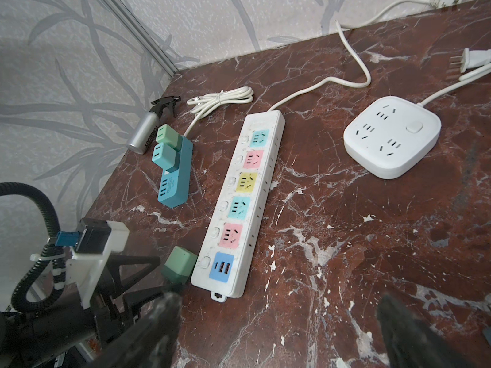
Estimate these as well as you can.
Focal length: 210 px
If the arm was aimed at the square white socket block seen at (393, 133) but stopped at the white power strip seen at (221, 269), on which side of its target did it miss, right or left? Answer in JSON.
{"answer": "left"}
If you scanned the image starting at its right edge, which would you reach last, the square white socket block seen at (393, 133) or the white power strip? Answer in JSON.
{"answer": "the white power strip"}
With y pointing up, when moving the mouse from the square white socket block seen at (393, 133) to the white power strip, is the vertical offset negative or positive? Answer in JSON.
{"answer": "negative"}
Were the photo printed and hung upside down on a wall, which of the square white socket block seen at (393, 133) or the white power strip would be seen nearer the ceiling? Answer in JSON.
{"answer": "the white power strip"}
